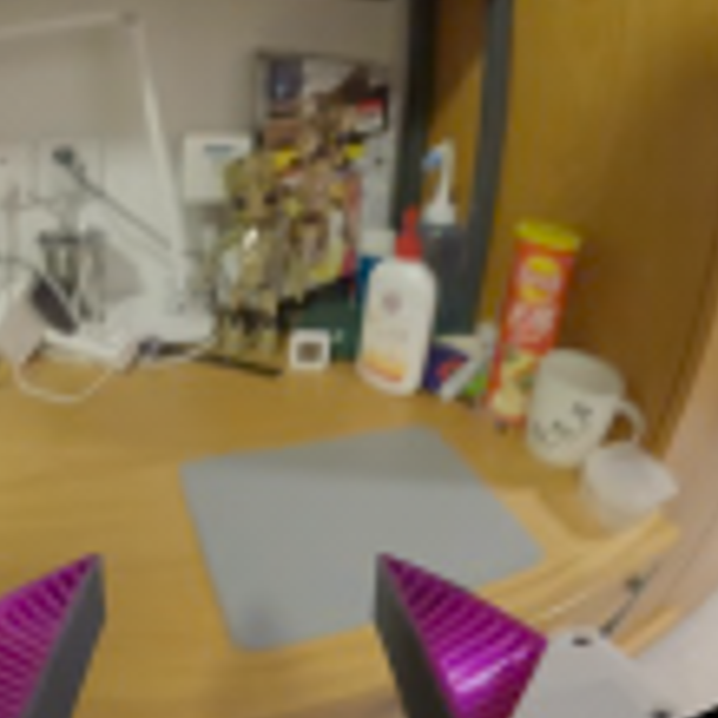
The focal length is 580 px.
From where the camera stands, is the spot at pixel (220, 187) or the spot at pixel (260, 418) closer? The spot at pixel (260, 418) is nearer.
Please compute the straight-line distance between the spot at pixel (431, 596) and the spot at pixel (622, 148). Looks like 529 mm.
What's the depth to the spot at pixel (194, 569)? 394 mm from the camera.
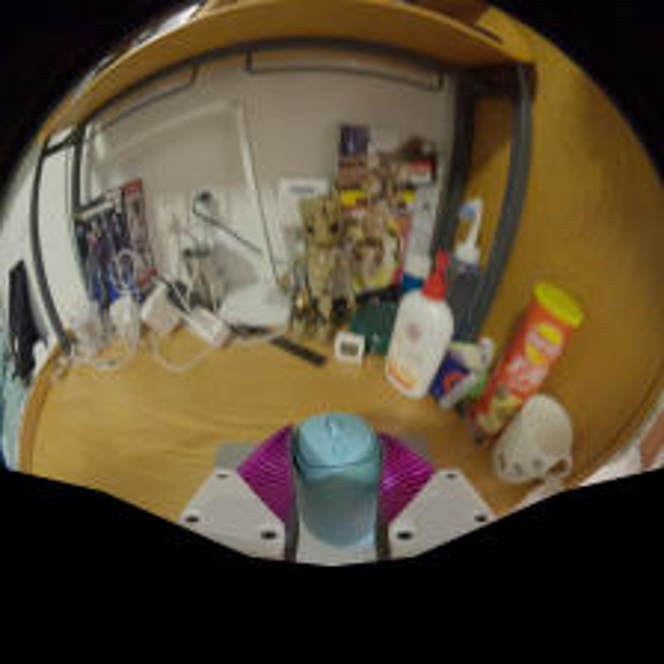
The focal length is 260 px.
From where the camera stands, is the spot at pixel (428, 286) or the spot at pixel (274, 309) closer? The spot at pixel (428, 286) is nearer.
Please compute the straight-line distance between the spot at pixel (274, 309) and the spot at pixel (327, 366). Looks like 160 mm.
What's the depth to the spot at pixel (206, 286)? 441 mm from the camera.
